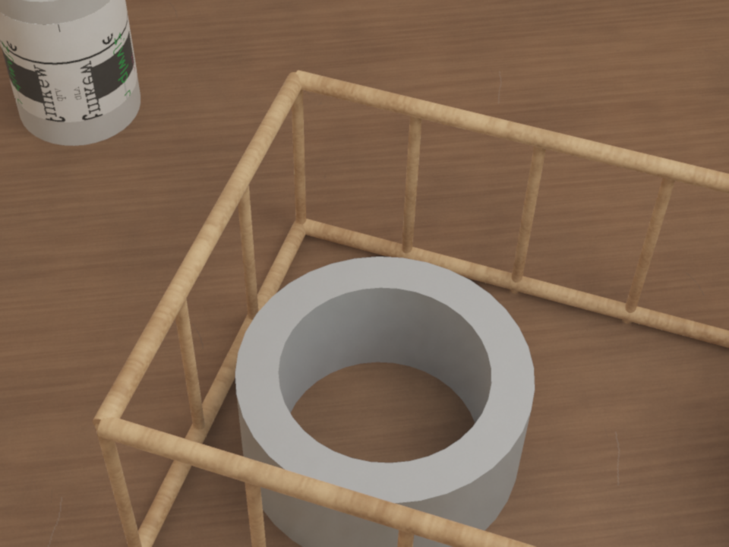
**Question:** Guess how far the spot at pixel (332, 301) is from the lens. Answer in inches.
**Answer:** 18.2 inches

**Question:** What is the distance between the camera and the spot at pixel (472, 390), in inches?
**Answer:** 18.8 inches

**Question:** Is the spot at pixel (468, 308) more in the foreground than the spot at pixel (137, 79)? Write 1 for yes and 0 for no.
**Answer:** 1

**Question:** How far would I have to move to get from the spot at pixel (53, 72) to the spot at pixel (468, 308) in a straight line, in inches?
**Answer:** 8.6 inches

